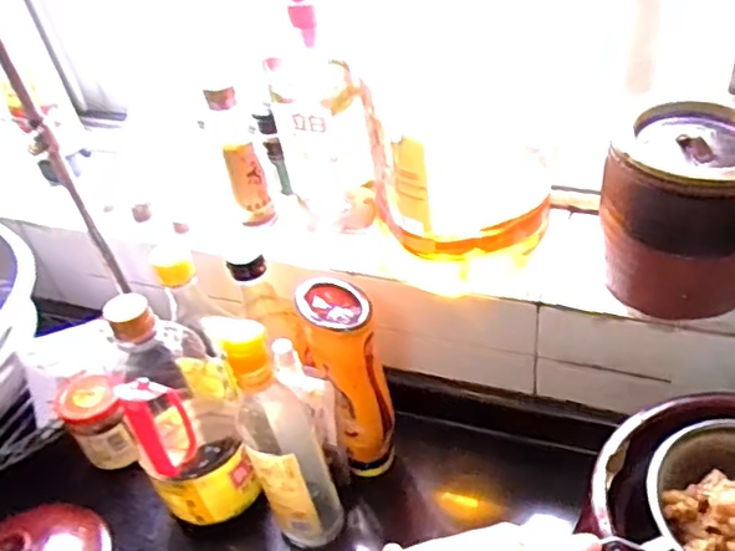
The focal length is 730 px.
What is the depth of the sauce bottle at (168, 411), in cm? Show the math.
Opposite edges: (132, 293), (217, 524)
Physical size ≈ 21.4 cm
Size in the image = √((217 − 132)² + (524 − 293)²) = 246 px
Distance from the camera = focal length × physical size / size in the image = 730 × 21.4 / 246 = 63.5 cm
